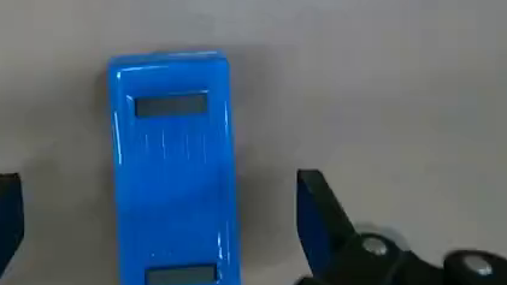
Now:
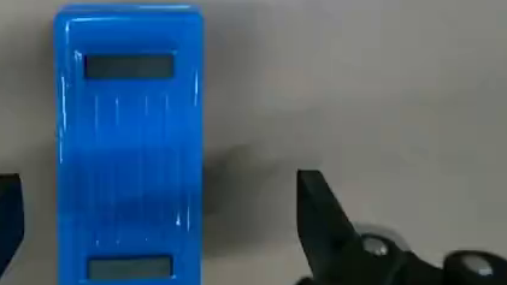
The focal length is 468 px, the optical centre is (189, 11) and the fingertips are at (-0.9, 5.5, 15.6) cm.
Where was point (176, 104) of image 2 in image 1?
[210, 134]
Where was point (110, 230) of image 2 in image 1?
[162, 244]
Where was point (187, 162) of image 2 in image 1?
[222, 183]
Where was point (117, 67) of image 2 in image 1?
[161, 106]
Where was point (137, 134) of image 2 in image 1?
[180, 162]
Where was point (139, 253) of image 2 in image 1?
[187, 262]
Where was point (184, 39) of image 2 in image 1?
[214, 80]
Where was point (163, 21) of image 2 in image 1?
[196, 67]
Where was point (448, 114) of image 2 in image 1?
[445, 123]
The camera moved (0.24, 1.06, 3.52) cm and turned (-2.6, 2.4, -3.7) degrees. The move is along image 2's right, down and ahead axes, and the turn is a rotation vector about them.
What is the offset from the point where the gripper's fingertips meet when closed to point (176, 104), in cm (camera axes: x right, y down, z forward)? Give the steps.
In image 1: (210, 134)
Lens distortion: small
With the camera's turn undone = (210, 134) rotated by (2.6, -2.4, 3.7) degrees = (183, 112)
Disparity in y = 112 - 104 = 8 px, too small to triangulate
Depth ~ 16.2 cm
Right of the camera = (x - centre x) * depth / focal length = (176 - 189) * 16.2 / 468 = -0.5 cm
Down from the camera = (y - centre y) * depth / focal length = (104 - 11) * 16.2 / 468 = 3.2 cm
Offset = (right, down, depth) - fingertips = (-0.5, 3.2, 16.2) - (-0.9, 5.5, 15.6) = (0.4, -2.3, 0.6) cm
If I closed now, would that point be between the fingertips? no
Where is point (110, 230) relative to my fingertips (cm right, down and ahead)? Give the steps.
In image 1: (162, 244)
Lens distortion: small
With the camera's turn undone = (162, 244) rotated by (2.6, -2.4, 3.7) degrees = (129, 216)
Disparity in x = 129 - 110 = 19 px
Pixels from centre = 129 - 189 = -60 px
Depth = (focal length * move right - pixels from centre * move ahead) / disparity = (468 * 0.24 - (-60) * 3.52) / 19 = (112.32 - (-211.2)) / 19 = 323.52 / 19 = 17.0 cm
Right of the camera = (x - centre x) * depth / focal length = (110 - 189) * 17.0 / 468 = -2.9 cm
Down from the camera = (y - centre y) * depth / focal length = (230 - 11) * 17.0 / 468 = 8.0 cm
Offset = (right, down, depth) - fingertips = (-2.9, 8.0, 17.0) - (-0.9, 5.5, 15.6) = (-2.0, 2.5, 1.4) cm
If I closed now, would that point be between the fingertips? no
